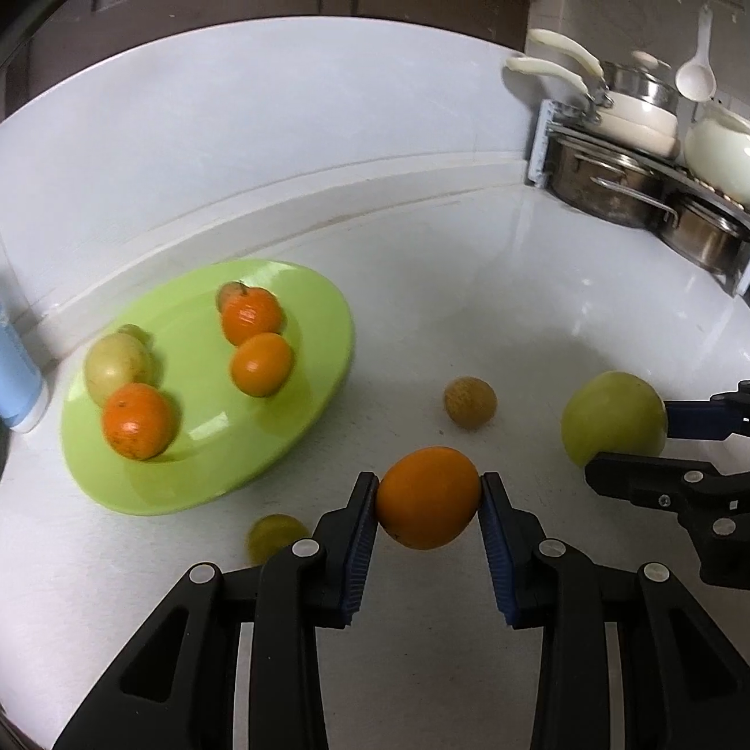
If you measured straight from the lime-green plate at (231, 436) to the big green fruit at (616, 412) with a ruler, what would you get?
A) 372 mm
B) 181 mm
B
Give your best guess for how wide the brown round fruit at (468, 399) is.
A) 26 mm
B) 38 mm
A
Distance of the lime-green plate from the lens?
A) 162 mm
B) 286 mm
A
